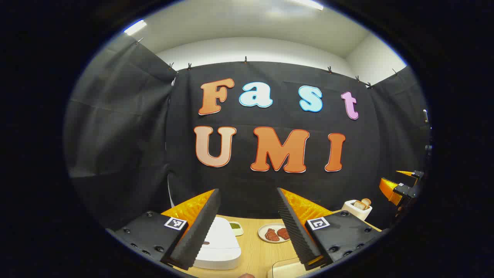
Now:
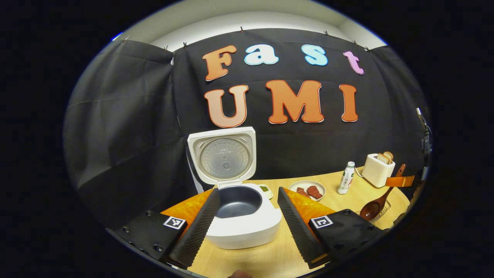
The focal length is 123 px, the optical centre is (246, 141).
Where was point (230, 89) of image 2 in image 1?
[219, 129]
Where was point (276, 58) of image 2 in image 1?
[270, 101]
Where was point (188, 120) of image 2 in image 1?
[175, 149]
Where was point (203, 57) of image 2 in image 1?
[202, 86]
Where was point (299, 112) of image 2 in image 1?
[282, 162]
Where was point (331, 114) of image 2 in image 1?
[314, 165]
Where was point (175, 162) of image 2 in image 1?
[156, 185]
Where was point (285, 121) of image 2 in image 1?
[266, 169]
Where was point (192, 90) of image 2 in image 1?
[184, 119]
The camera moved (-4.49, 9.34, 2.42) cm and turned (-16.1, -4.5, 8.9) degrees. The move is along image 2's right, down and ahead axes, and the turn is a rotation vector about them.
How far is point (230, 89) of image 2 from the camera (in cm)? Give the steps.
In image 1: (219, 129)
Lens distortion: too large to triangulate
Depth ≈ 76.0 cm
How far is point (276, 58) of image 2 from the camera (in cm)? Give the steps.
In image 1: (270, 101)
Lens distortion: too large to triangulate
Depth ≈ 60.5 cm
